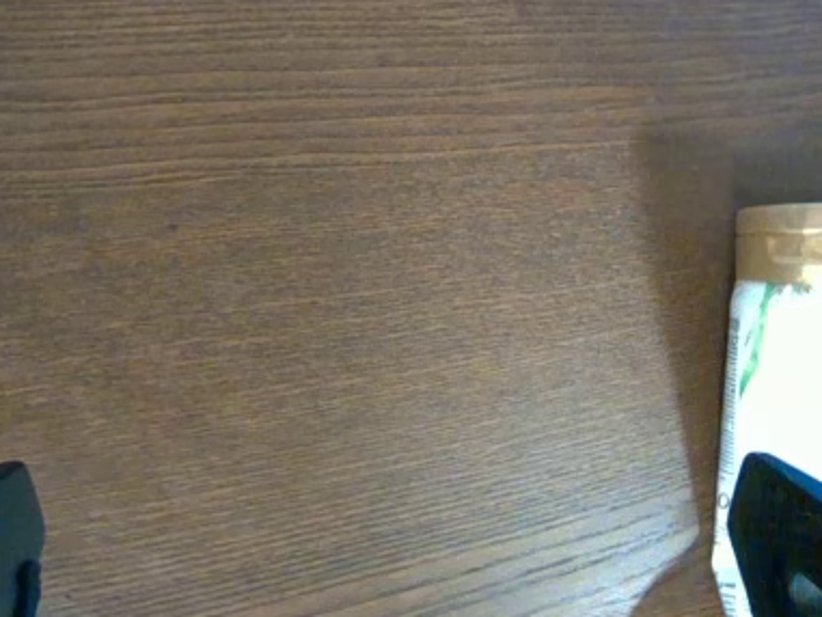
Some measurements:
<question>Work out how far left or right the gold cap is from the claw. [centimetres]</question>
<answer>Right 14.3 centimetres.</answer>
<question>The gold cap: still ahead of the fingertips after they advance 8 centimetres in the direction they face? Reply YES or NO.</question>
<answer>YES.</answer>
